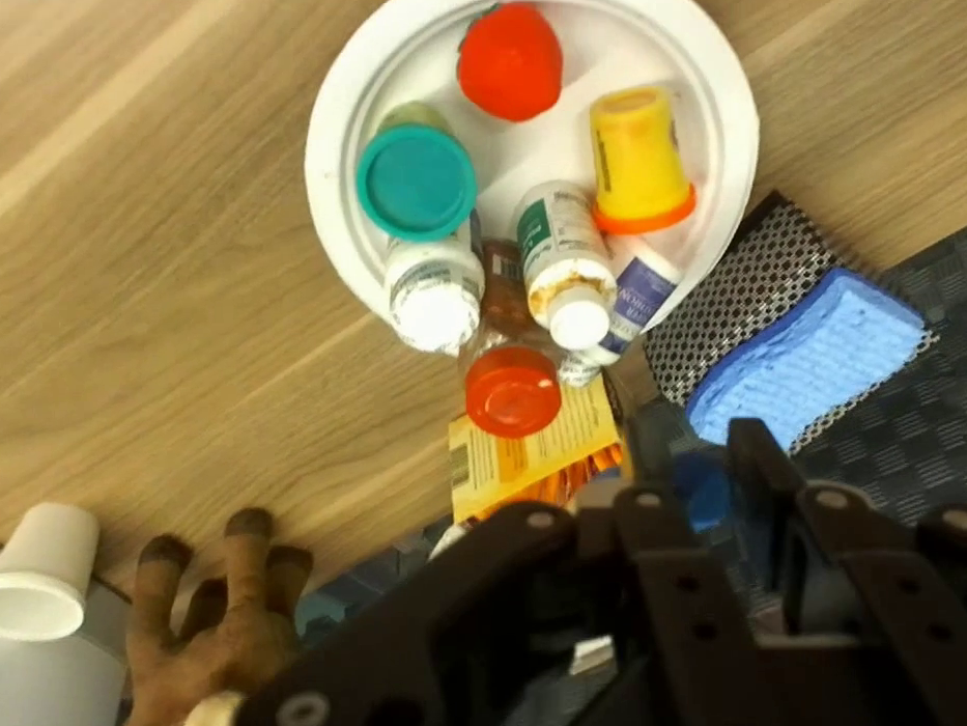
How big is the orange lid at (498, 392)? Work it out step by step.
True size ≈ 4.3 cm
Edges: (465, 394), (560, 390)
Size in pixels = √((560 − 465)² + (394 − 390)²) = 95 px
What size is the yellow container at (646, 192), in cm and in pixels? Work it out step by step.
True size ≈ 6.5 cm
Edges: (622, 91), (650, 231)
Size in pixels = √((650 − 622)² + (231 − 91)²) = 143 px
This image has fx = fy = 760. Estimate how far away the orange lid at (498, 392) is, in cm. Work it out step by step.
Depth = focal length × true size / size in pixels = 760 × 4.3 / 95 = 34.4 cm
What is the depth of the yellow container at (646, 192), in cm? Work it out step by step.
Depth = focal length × true size / size in pixels = 760 × 6.5 / 143 = 34.5 cm
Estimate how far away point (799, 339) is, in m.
0.375
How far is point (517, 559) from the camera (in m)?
0.109
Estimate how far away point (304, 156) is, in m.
0.367
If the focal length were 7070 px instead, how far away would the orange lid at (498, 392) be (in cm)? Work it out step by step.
Depth = focal length × true size / size in pixels = 7070 × 4.3 / 95 = 320.0 cm
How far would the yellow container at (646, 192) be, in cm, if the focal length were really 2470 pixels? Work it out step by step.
Depth = focal length × true size / size in pixels = 2470 × 6.5 / 143 = 112.3 cm
